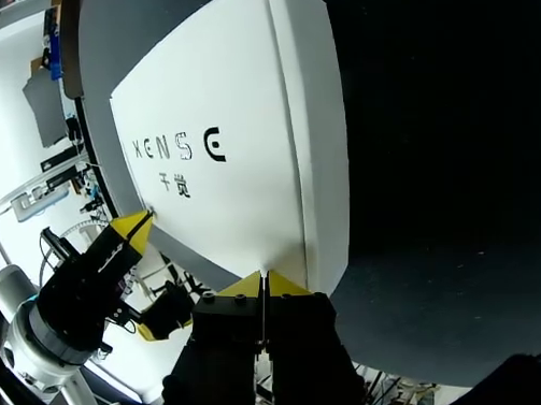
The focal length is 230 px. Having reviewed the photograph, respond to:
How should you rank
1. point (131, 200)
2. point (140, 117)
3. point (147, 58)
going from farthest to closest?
point (131, 200) → point (140, 117) → point (147, 58)

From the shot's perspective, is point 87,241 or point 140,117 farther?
point 87,241

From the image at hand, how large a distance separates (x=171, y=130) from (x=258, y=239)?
0.073 m

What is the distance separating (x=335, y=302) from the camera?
0.490 feet

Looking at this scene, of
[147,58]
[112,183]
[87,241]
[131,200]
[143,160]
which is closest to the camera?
[147,58]

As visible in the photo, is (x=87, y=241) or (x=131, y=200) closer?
(x=131, y=200)

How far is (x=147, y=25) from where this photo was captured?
14.1cm

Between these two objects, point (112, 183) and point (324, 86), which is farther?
point (112, 183)

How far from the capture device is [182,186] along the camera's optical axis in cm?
12.7

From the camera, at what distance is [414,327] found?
112 mm

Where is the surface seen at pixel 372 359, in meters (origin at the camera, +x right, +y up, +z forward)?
(0.094, -0.145, 0.155)

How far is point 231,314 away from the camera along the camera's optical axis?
0.069m

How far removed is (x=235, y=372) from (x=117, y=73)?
1.144 feet

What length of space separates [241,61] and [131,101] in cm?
11.5

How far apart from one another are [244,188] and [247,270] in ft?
0.178

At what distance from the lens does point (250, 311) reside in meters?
0.073

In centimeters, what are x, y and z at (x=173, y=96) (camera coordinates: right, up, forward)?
(-4.7, 5.1, 9.3)

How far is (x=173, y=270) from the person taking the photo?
3486 mm

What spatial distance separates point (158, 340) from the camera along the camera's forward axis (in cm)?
225.3

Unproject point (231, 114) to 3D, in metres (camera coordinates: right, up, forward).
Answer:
(-0.014, 0.032, 0.077)

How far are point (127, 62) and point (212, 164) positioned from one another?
22.9cm

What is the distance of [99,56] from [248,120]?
0.427 m

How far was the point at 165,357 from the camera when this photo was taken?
295.1 centimetres
